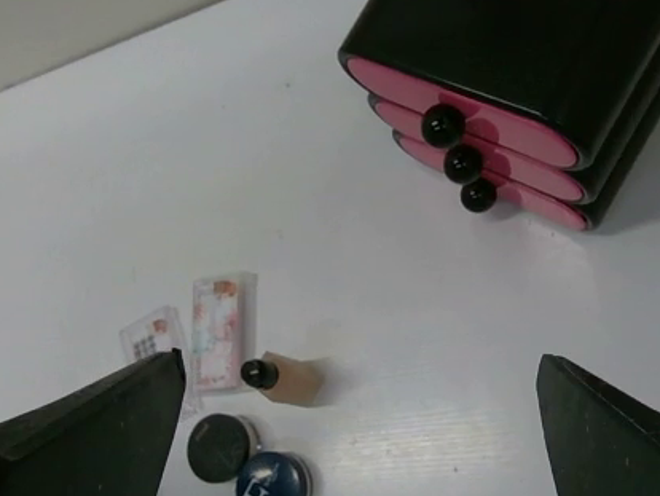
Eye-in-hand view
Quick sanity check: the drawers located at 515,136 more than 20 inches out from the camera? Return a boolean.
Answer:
False
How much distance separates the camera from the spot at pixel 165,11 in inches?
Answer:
Around 31.1 inches
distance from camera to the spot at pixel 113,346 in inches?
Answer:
Around 26.8 inches
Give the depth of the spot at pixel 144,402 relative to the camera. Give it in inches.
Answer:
Around 5.1 inches
